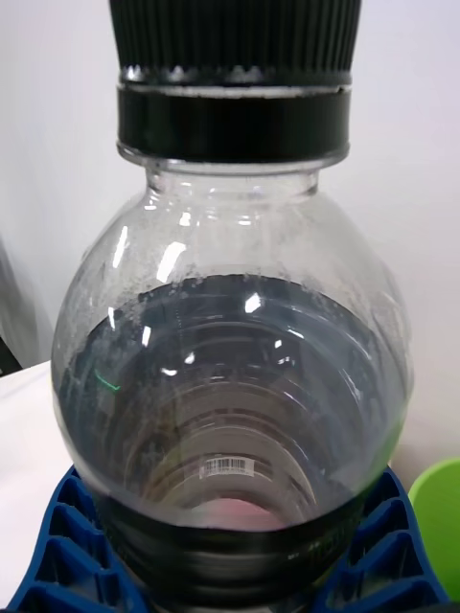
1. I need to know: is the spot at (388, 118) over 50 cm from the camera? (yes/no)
No.
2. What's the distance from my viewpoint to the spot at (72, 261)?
About 98.8 cm.
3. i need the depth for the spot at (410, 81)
About 28.8 cm.
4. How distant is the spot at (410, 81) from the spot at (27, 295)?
About 144.7 cm.
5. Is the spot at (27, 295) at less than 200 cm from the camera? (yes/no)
Yes.
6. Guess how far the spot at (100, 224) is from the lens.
About 81.2 cm.
